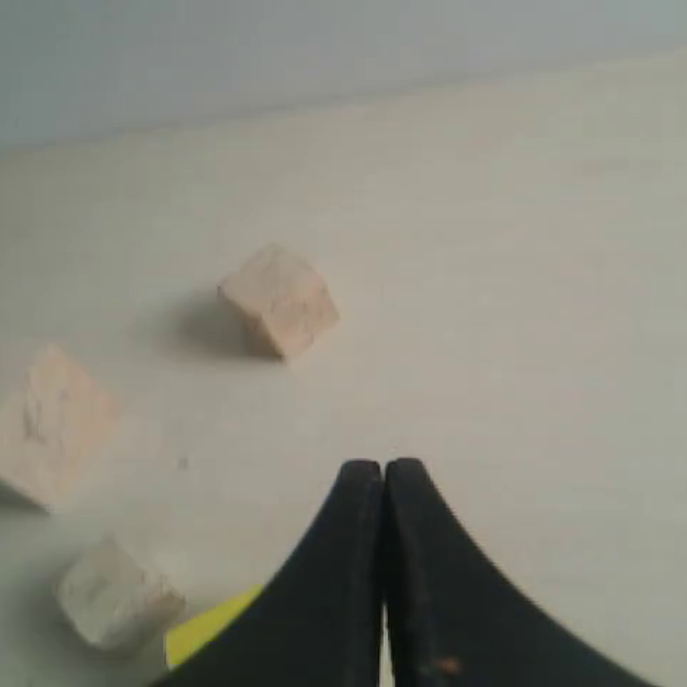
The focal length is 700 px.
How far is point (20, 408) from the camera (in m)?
0.39
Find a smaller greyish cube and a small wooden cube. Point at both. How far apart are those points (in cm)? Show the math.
Smaller greyish cube: at (116, 590), depth ~ 33.8 cm
Small wooden cube: at (279, 298), depth ~ 42.3 cm
Offset across the image ~ 15.6 cm
Depth offset = 42.3 - 33.8 = 8.5 cm
Total distance = sqrt(offset across the image**2 + depth offset**2) = sqrt(15.6**2 + 8.5**2) = 17.8 cm
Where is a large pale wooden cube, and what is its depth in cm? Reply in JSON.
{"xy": [43, 424], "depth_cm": 40.9}
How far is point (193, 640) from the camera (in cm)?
28.7
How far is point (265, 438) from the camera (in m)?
0.42
